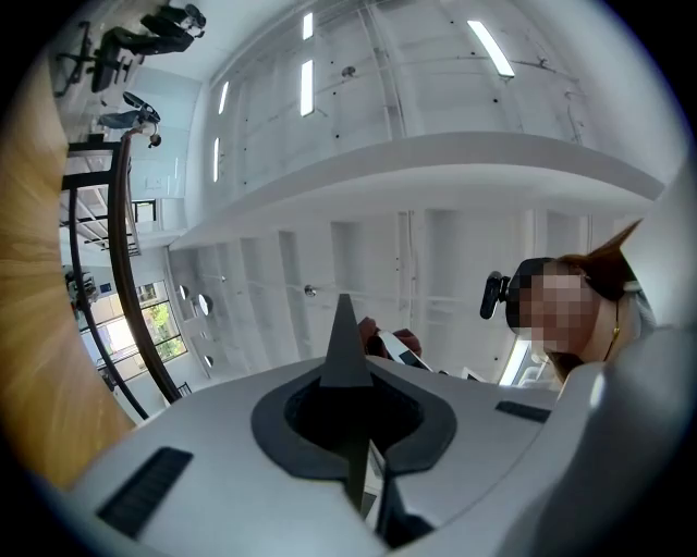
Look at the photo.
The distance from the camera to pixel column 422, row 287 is 236.7 cm.
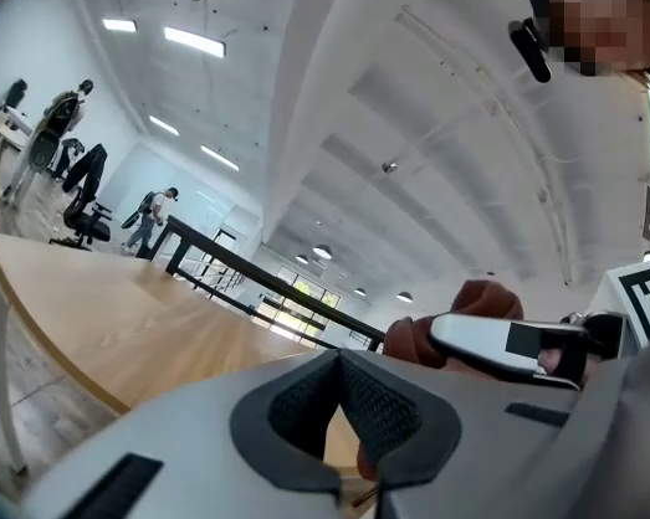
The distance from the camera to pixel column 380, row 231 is 532.7 cm.
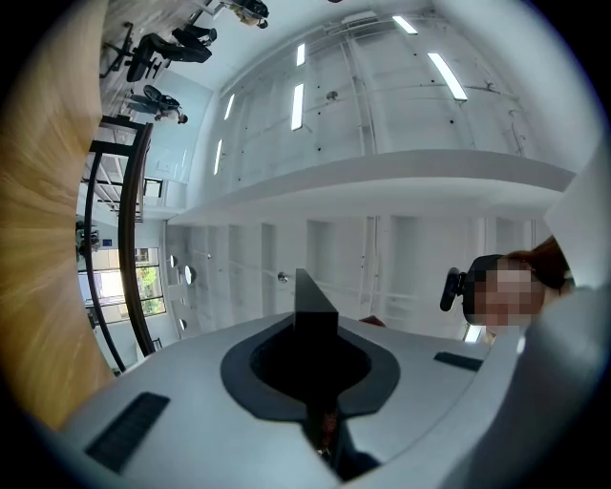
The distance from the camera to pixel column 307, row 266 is 297.6 cm.
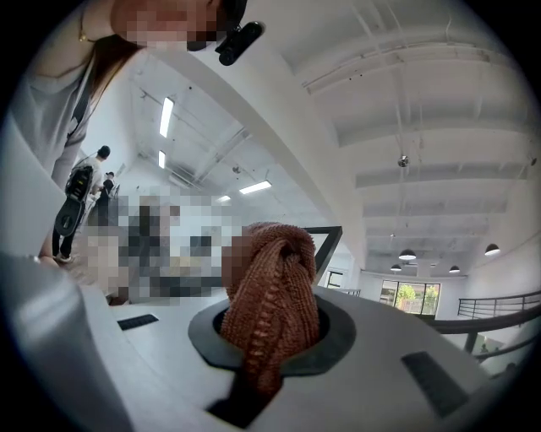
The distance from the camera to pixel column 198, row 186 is 571.7 cm.
